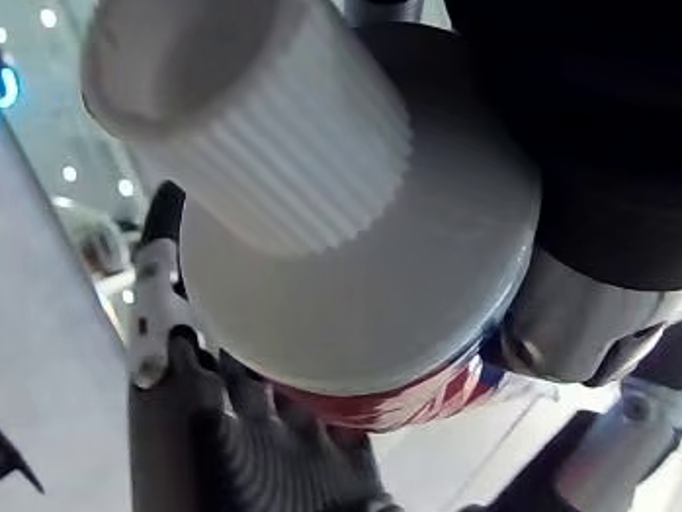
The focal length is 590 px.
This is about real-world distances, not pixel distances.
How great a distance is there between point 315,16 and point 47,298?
0.577m

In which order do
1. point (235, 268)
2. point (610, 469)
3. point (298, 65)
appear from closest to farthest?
point (298, 65)
point (235, 268)
point (610, 469)

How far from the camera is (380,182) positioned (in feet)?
0.254

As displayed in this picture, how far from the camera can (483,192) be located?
0.078 meters

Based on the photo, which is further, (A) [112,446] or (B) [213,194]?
(A) [112,446]

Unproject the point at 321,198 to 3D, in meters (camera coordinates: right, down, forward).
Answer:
(-0.002, -0.007, 0.074)

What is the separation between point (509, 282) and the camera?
78 millimetres

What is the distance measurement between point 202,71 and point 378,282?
0.034 metres

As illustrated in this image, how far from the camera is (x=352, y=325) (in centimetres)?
7.8

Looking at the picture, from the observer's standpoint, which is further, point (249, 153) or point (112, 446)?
point (112, 446)

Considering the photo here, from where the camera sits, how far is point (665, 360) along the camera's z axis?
0.123 metres

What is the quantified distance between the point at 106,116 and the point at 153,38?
0.010 m

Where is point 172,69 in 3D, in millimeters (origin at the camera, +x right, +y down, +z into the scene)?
(-19, -21, 66)

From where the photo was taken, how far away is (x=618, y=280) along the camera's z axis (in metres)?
0.085

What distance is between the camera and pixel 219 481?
128 mm

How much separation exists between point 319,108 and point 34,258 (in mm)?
565

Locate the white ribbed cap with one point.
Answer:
[255,94]

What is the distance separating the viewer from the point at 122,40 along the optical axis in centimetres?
6.8
